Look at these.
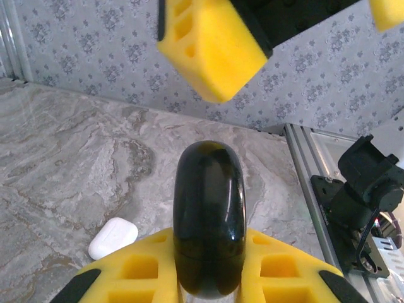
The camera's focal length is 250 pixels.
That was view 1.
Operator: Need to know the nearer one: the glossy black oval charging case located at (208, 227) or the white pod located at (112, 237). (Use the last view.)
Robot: the glossy black oval charging case
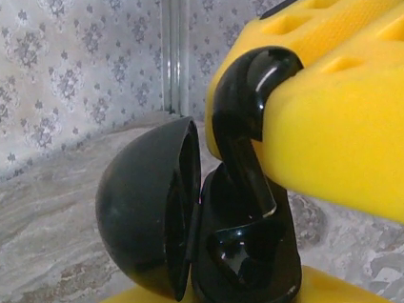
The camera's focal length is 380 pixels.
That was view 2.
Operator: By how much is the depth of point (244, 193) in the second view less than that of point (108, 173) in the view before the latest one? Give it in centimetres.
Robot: 34.1 cm
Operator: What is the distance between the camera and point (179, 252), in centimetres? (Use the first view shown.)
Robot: approximately 6.3 cm
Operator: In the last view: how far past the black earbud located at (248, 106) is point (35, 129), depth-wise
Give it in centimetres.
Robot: approximately 54.2 cm
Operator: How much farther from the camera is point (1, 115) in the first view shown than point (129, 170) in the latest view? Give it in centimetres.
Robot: 40.9 cm
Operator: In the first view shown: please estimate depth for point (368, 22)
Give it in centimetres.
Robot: approximately 52.6 cm
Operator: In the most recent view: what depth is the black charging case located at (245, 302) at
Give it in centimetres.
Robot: approximately 6.0 cm
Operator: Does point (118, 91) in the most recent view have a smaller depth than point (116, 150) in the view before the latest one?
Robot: nope
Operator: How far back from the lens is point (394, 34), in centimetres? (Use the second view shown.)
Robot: approximately 5.9 cm
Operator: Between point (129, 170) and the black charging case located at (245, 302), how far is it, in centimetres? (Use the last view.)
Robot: approximately 3.1 cm
